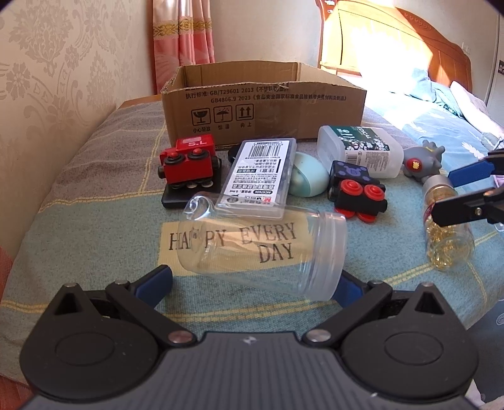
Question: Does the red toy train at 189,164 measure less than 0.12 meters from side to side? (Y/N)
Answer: Y

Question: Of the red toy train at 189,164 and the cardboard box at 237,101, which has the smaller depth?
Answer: The red toy train, by the look of it.

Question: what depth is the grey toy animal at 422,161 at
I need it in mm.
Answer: It's about 207 millimeters away.

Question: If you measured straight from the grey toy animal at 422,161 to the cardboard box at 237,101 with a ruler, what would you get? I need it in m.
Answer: Roughly 0.218 meters.

